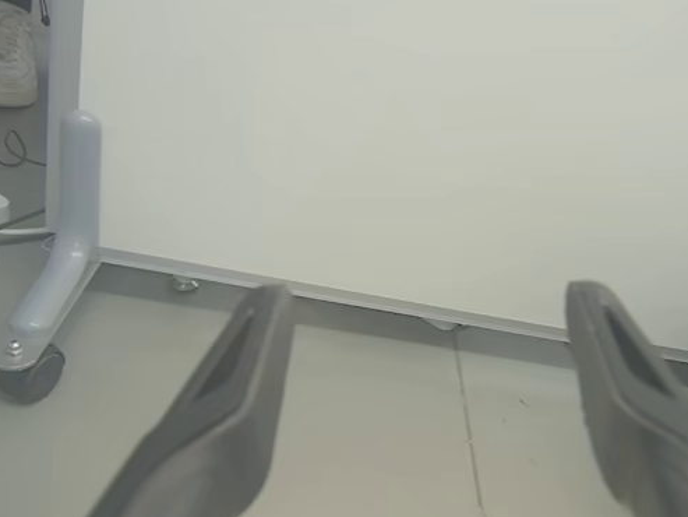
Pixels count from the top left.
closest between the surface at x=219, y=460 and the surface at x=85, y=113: The surface at x=219, y=460
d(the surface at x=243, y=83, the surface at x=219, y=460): 69 cm
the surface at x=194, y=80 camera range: 74 cm
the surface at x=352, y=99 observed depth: 74 cm
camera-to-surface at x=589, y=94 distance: 73 cm
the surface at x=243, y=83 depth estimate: 73 cm
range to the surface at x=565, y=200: 80 cm
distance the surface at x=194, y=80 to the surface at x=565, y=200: 44 cm
